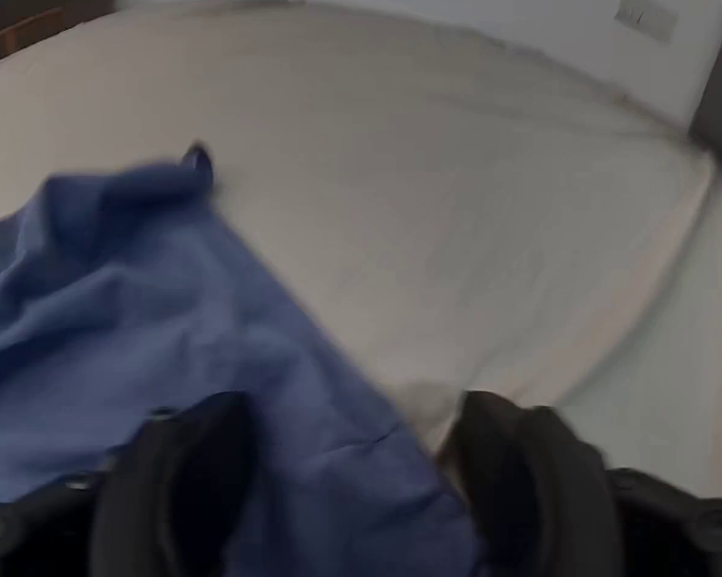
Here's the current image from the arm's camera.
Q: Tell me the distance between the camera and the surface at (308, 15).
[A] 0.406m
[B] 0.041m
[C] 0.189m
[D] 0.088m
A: A
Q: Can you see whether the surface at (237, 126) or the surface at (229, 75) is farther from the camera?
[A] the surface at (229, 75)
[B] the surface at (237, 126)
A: A
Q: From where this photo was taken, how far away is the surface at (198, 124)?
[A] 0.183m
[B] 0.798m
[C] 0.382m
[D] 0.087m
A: A
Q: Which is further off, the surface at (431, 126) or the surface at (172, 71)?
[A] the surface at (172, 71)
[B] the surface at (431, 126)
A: A
